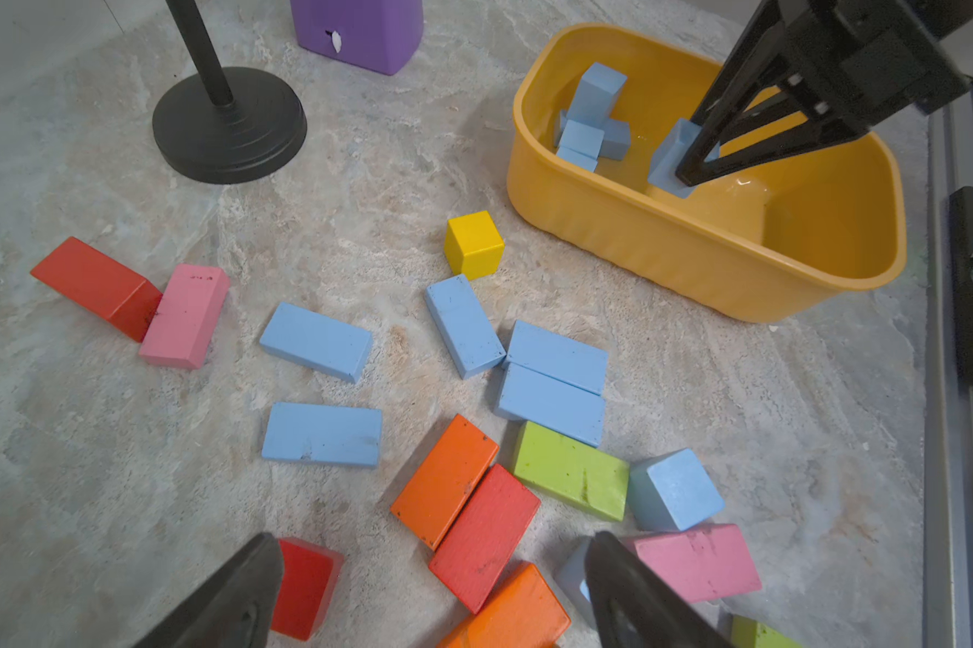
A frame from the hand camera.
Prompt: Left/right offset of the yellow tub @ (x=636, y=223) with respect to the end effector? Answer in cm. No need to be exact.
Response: 12 centimeters to the right.

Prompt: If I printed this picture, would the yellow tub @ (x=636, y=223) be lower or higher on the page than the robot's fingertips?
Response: Higher.

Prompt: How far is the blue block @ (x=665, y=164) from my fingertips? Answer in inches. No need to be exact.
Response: 10 inches.

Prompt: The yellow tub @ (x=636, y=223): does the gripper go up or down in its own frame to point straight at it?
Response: Up.

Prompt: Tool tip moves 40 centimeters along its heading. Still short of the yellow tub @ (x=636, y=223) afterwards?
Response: No.

